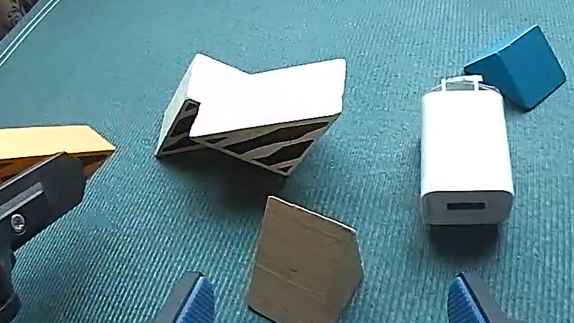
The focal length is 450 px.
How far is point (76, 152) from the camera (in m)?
0.139
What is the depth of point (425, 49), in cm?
20.6
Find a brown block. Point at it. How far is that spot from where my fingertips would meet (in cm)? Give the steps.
Where the fingertips would meet: pixel (338, 285), depth ≈ 12.9 cm
Brown block: pixel (308, 271), depth ≈ 12.8 cm
Forward = object depth - fingertip depth = 12.8 - 12.9 = -0.1 cm
Right of the fingertips ≈ -0.9 cm
Down from the fingertips ≈ -0.4 cm
Total distance = √(forward² + right² + down²) = √((-0.1)² + (-0.9)² + (-0.4)²) = 1.0 cm
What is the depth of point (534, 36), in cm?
17.3
